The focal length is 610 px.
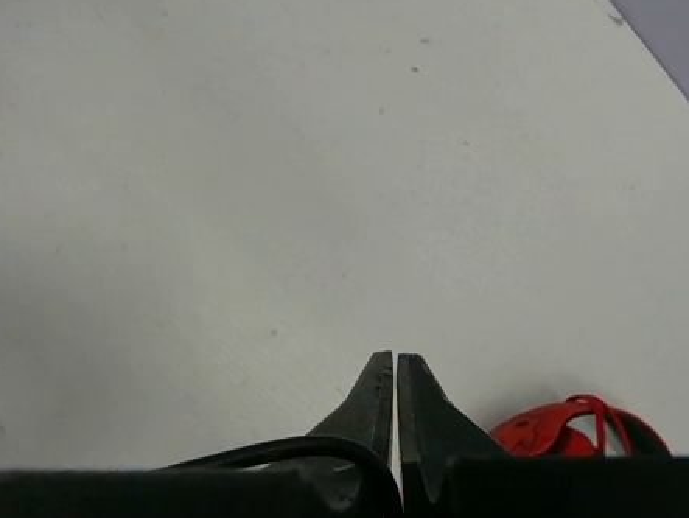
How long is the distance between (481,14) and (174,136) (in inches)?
10.72

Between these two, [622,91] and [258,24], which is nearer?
[258,24]

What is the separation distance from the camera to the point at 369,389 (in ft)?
0.382

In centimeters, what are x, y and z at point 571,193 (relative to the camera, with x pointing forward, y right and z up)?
(50.6, 19.3, 5.6)

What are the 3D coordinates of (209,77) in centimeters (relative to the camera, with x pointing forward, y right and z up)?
(43.6, -9.3, 12.6)

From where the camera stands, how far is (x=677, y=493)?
1.24 inches

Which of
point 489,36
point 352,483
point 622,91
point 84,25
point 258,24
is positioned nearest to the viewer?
point 352,483

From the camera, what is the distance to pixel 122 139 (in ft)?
1.358

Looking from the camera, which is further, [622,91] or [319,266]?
[622,91]

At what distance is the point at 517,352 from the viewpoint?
46.9 cm

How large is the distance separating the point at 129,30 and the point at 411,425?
40.5 centimetres

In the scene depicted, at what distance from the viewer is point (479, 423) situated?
453 mm

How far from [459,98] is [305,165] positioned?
14.2 centimetres

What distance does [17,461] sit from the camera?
371mm

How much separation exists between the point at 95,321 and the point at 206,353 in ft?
0.229

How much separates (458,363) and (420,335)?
0.037 meters

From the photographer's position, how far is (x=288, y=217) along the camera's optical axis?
436 mm

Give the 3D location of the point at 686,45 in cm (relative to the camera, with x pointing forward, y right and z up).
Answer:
(52.5, 30.8, 19.3)

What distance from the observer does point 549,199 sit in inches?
19.63

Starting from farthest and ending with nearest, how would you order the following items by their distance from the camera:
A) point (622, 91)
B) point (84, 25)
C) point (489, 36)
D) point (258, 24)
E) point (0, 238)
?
point (622, 91)
point (489, 36)
point (258, 24)
point (84, 25)
point (0, 238)

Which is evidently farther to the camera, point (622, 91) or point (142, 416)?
point (622, 91)

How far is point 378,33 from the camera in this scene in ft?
1.566

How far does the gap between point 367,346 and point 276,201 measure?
121 mm
